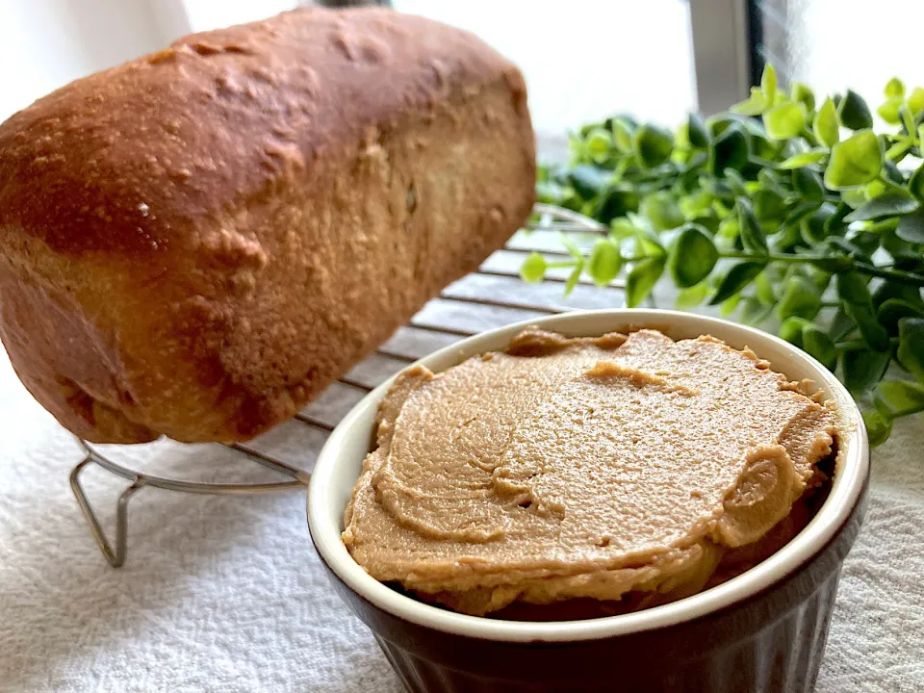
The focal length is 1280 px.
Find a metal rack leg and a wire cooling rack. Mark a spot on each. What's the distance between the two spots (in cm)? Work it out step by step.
Metal rack leg: pixel (94, 521), depth ≈ 30.3 cm
Wire cooling rack: pixel (390, 358), depth ≈ 37.2 cm
Difference across the image ≈ 7.6 cm
Depth difference = 37.2 - 30.3 = 6.9 cm
Total distance = √(difference across the image² + depth difference²) = √(7.6² + 6.9²) = 10.3 cm
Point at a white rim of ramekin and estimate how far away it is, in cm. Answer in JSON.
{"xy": [604, 625], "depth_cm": 20.7}
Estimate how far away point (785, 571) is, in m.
0.210
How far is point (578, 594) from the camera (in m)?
0.213
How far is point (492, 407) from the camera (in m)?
0.252
